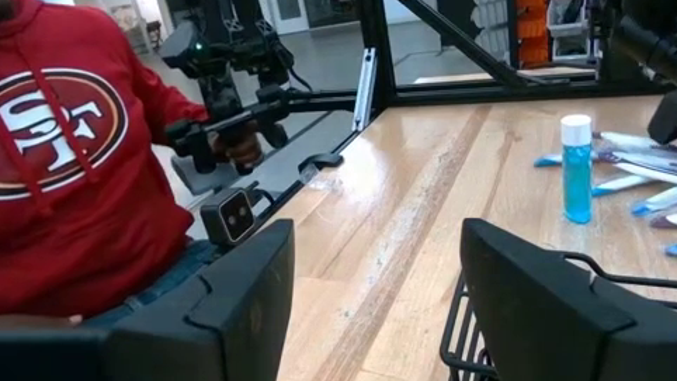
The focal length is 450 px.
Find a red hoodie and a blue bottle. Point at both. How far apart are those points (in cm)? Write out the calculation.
Red hoodie: pixel (27, 196), depth ≈ 45.8 cm
Blue bottle: pixel (576, 123), depth ≈ 36.4 cm
Difference in the image plane ≈ 51.3 cm
Depth difference = 45.8 − 36.4 = 9.4 cm
Straight-line distance = √(difference in the image plane² + depth difference²) = √(51.3² + 9.4²) = 52.2 cm
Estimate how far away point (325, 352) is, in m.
0.313
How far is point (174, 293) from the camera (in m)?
0.069
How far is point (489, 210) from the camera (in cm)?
43.7
